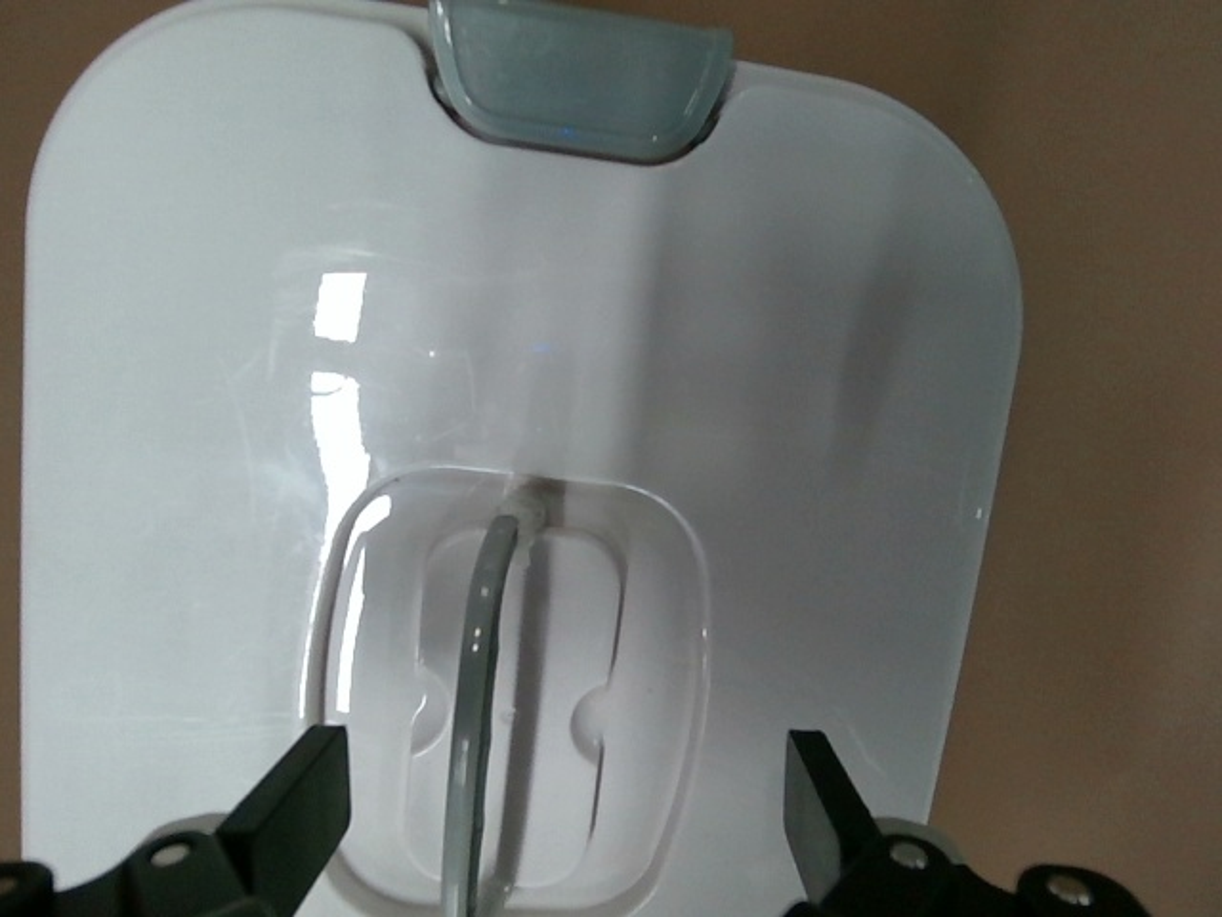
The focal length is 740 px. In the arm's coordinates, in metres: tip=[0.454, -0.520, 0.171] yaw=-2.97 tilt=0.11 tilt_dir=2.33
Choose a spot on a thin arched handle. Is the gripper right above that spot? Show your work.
Thin arched handle: at (478, 709)
Going straight down, the gripper lands at: (570, 664)
Gap right in the picture: about -0.025 m
Gap up in the picture: about -0.007 m
Picture right, in the arm's axes = (cos(yaw), sin(yaw)) = (cos(-2.97), sin(-2.97)) = (-0.985, -0.171)
Picture up, in the arm's axes = (-sin(yaw), cos(yaw)) = (0.171, -0.985)
Move = gap right * picture right + gap up * picture up = -0.025 * (-0.985, -0.171) + (-0.007) * (0.171, -0.985) = (0.023, 0.011) m
New position = tip + move = (0.454, -0.520) + (0.023, 0.011) = (0.477, -0.509) m
Distance to move = sqrt(0.023^2 + 0.011^2) = 0.025 m
Lined up (within 0.02 m)? 0.025 >= 0.02, so no
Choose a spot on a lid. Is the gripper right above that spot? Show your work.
Lid: at (764, 344)
Going straight down, the gripper lands at: (570, 664)
Gap right in the picture: about 0.056 m
Gap up in the picture: about 0.086 m
Picture right, in the arm's axes = (cos(yaw), sin(yaw)) = (cos(-2.97), sin(-2.97)) = (-0.985, -0.171)
Picture up, in the arm's axes = (-sin(yaw), cos(yaw)) = (0.171, -0.985)
Move = gap right * picture right + gap up * picture up = 0.056 * (-0.985, -0.171) + 0.086 * (0.171, -0.985) = (-0.040, -0.094) m
New position = tip + move = (0.454, -0.520) + (-0.040, -0.094) = (0.414, -0.614) m
Distance to move = sqrt((-0.040)^2 + (-0.094)^2) = 0.102 m
Lined up (within 0.02 m)? 0.102 >= 0.02, so no
